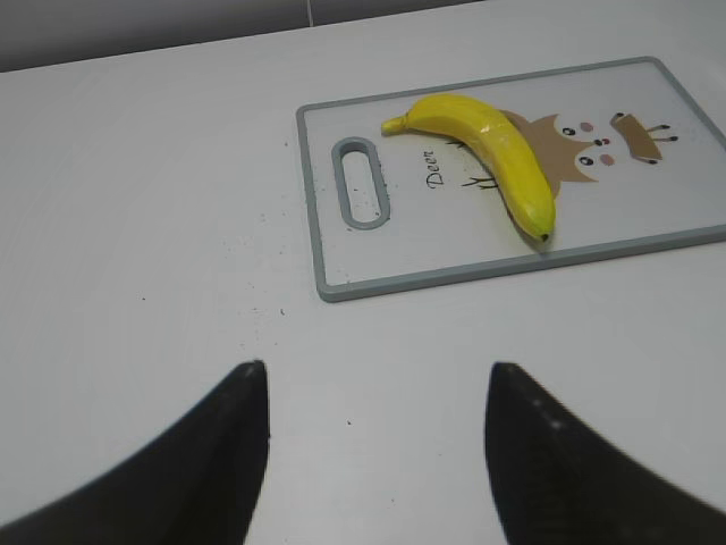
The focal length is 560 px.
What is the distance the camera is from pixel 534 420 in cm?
9.2

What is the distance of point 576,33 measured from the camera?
585mm

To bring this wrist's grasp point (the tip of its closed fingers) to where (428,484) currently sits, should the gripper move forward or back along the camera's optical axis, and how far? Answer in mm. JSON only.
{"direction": "forward", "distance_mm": 203}

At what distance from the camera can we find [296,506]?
0.32 m

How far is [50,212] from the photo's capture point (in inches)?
19.10

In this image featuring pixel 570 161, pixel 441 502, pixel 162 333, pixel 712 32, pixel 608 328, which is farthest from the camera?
pixel 712 32

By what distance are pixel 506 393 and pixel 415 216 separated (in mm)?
346

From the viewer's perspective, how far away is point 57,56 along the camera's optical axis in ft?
2.20

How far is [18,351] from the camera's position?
401mm

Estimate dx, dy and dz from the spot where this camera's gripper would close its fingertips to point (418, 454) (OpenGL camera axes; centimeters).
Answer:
(3.0, -8.4, -21.3)

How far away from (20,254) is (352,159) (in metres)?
0.28

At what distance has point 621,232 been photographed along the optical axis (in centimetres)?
41.9

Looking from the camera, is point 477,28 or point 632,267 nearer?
point 632,267

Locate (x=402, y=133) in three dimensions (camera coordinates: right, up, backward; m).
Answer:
(0.036, 0.109, -0.507)

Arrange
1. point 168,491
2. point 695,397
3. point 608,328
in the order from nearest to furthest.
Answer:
1. point 168,491
2. point 695,397
3. point 608,328

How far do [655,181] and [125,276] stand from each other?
16.65 inches

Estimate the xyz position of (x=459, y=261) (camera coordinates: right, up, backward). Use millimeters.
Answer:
(72, -6, -414)

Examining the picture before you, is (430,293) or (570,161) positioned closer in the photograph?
(430,293)

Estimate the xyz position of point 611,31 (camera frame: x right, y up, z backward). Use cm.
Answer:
(25.7, 22.9, -58.2)

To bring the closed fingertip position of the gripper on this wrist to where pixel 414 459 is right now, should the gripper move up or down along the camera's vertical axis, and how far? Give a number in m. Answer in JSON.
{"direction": "down", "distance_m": 0.087}

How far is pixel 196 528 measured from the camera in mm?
77

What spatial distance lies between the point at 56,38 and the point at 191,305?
0.44 metres

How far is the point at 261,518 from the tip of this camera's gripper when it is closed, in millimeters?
238

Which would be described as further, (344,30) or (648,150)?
(344,30)

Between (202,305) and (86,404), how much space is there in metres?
0.10

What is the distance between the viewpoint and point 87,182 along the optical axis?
505mm

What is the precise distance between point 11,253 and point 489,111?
0.41 metres
